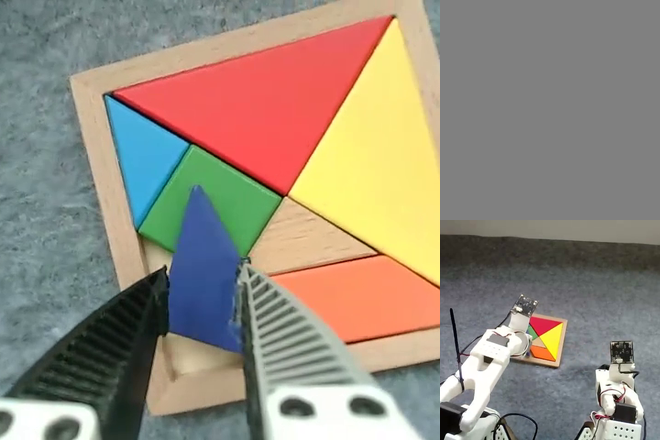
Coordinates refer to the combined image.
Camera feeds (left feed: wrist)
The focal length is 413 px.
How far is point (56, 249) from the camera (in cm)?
15.1
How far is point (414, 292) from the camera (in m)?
0.132
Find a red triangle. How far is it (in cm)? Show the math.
Pixel: (265, 102)
Edge pixels: (251, 53), (288, 189)
Size in the image = √((288 - 251)² + (189 - 53)²) = 141 px
Actual size ≈ 4.7 cm
Distance from the camera = focal length × actual size / size in the image = 413 × 4.7 / 141 = 13.8 cm
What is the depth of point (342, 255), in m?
0.134
